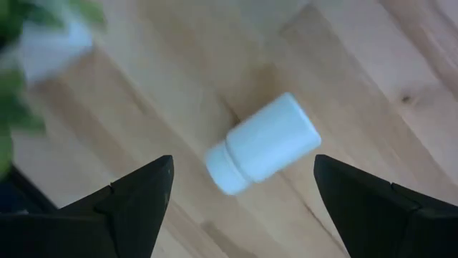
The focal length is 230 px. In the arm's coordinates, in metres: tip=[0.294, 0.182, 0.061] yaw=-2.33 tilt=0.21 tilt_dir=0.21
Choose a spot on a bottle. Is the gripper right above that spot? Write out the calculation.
Bottle: pixel (275, 136)
Spot straight below the gripper: (254, 145)
Offset right in the image ≈ 0.013 m
Offset up in the image ≈ 0.007 m
Image right, in the arm's axes = (cos(yaw), sin(yaw)) = (cos(-2.33), sin(-2.33)) = (-0.688, -0.725)
Image up, in the arm's axes = (-sin(yaw), cos(yaw)) = (0.725, -0.688)
Move = offset right × image right + offset up × image up = 0.013 × (-0.688, -0.725) + 0.007 × (0.725, -0.688) = (-0.004, -0.014) m
Target = tip + move = (0.294, 0.182) + (-0.004, -0.014) = (0.290, 0.168) m
Distance to move = √((-0.004)² + (-0.014)²) = 0.015 m
Lined up (within 0.02 m)? 0.015 < 0.02, so yes
